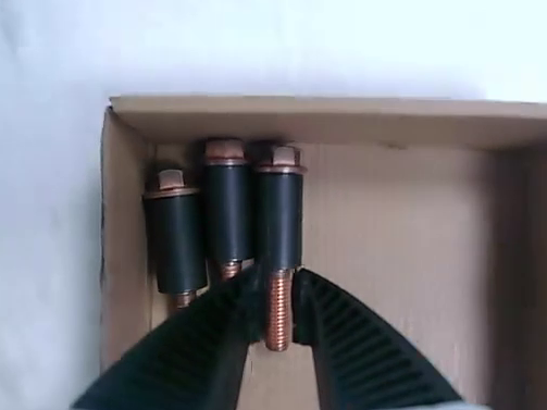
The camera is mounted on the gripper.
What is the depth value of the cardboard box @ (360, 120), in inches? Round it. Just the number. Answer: 6
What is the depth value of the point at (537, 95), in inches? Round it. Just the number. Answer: 7
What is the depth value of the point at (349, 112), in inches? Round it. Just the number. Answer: 6
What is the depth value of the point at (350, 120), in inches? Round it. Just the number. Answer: 6
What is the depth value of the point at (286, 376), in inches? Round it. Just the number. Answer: 8
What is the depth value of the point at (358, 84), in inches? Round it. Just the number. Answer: 8
